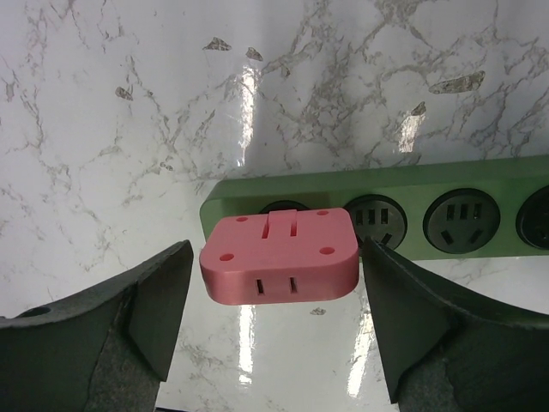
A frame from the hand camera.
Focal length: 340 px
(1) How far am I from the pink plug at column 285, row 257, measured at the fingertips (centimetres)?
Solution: Approx. 1.9 centimetres.
